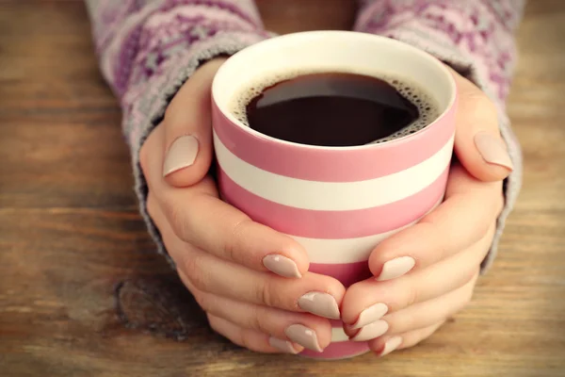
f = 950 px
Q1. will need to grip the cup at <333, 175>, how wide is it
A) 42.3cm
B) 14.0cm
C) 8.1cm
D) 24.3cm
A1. C

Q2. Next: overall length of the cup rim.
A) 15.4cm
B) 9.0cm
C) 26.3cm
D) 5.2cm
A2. B

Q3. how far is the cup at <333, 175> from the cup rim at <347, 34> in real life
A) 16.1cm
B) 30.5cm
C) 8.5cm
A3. C

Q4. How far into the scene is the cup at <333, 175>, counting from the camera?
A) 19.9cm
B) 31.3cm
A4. B

